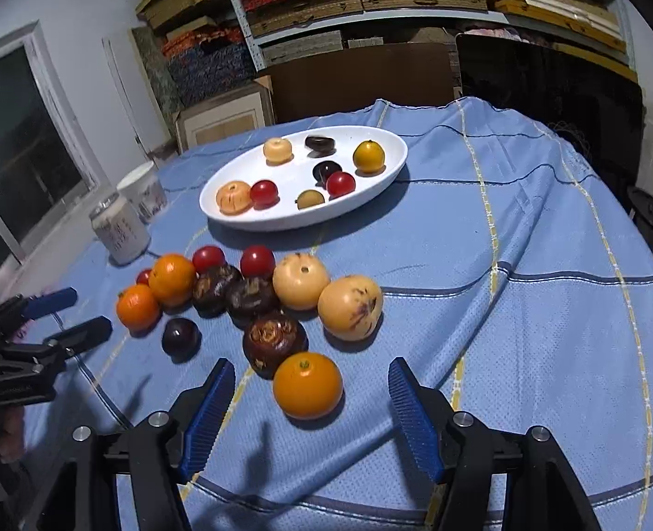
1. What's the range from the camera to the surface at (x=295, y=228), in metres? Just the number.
0.283
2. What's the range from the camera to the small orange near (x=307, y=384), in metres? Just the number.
0.130
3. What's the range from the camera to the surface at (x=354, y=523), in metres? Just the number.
0.097
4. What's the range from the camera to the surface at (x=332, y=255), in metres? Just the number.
0.242
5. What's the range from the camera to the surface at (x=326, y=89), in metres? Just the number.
1.129
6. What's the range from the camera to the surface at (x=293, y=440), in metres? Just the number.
0.138
